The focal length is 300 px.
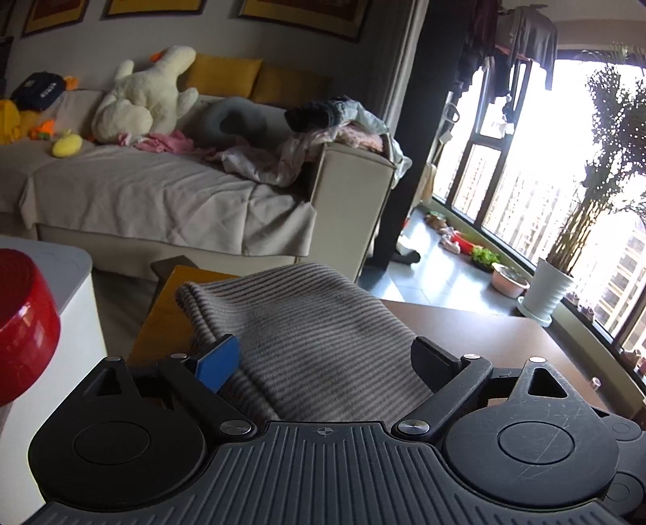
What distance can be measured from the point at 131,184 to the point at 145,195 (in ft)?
0.23

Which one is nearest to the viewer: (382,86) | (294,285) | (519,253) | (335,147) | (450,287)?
(294,285)

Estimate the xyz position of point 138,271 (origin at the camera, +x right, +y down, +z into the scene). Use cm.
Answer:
(-65.4, 1.5, 92.7)

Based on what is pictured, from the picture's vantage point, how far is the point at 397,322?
8.34 inches

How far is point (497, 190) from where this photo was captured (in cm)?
269.4

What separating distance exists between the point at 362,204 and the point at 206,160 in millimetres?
624

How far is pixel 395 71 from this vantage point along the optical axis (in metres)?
1.09

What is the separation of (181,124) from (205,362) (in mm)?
1405

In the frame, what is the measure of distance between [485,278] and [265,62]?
7.220ft

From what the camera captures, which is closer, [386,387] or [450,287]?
[386,387]

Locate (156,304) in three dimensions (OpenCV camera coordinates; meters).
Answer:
(-0.161, 0.035, 0.259)

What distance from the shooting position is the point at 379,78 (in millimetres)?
1179

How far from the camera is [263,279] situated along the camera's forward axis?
0.22 metres

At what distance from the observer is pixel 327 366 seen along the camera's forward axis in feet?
0.49

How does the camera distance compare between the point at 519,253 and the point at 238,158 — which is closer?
the point at 238,158

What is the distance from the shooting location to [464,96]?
3195mm

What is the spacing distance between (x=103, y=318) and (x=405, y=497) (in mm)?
1041

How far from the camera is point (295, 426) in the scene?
63 mm

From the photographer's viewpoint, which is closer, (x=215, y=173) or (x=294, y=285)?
(x=294, y=285)

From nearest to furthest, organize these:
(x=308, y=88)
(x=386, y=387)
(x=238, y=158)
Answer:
(x=386, y=387) → (x=238, y=158) → (x=308, y=88)

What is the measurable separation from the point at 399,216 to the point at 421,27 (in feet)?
3.30

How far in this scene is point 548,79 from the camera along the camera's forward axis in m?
1.50

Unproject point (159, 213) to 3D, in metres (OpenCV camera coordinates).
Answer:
(-0.515, -0.171, 0.838)
